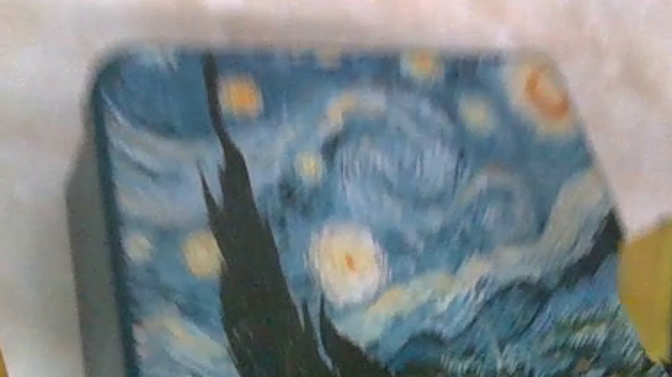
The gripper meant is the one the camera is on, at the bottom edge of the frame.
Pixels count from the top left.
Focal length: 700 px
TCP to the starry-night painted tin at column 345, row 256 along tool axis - 8 cm
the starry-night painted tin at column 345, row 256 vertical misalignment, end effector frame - down: 5 cm
